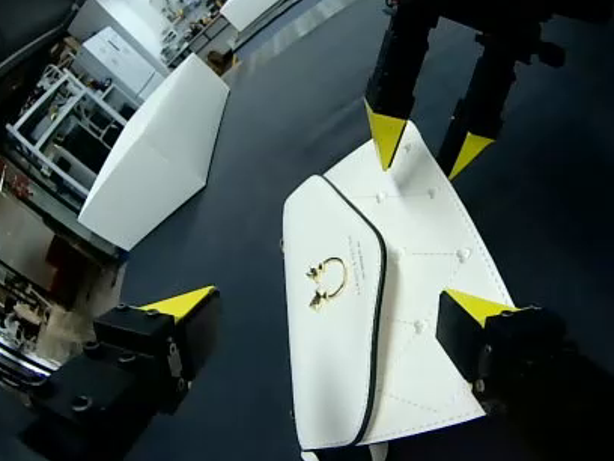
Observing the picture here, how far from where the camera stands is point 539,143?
0.644 ft

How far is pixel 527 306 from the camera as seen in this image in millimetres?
162

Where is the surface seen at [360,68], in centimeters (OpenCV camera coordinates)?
(7.6, -23.3, 41.5)

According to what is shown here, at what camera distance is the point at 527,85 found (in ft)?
0.727

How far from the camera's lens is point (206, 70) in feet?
2.354

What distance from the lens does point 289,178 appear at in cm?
38.7

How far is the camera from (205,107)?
0.642 metres

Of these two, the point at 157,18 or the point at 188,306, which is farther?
the point at 157,18

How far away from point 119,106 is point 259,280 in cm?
435.8

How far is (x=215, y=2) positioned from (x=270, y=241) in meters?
5.034

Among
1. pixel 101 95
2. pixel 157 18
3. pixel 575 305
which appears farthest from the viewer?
pixel 157 18

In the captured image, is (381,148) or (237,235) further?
(237,235)

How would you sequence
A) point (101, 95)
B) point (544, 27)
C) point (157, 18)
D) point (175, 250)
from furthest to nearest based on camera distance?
point (157, 18), point (101, 95), point (175, 250), point (544, 27)

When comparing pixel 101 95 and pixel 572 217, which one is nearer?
pixel 572 217

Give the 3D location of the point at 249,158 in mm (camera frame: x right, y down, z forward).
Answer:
(-92, -111, 487)

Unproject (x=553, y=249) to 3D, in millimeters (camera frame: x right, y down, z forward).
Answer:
(160, 19, 164)

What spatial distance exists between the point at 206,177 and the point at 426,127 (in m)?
0.405

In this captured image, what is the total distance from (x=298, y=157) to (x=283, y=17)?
0.893 m

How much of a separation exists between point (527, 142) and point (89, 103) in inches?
172.55

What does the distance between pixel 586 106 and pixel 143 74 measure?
16.619 ft

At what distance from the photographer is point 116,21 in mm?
3376

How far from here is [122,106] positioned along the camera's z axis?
355.2 cm

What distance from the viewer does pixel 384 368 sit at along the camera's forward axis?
0.148 m
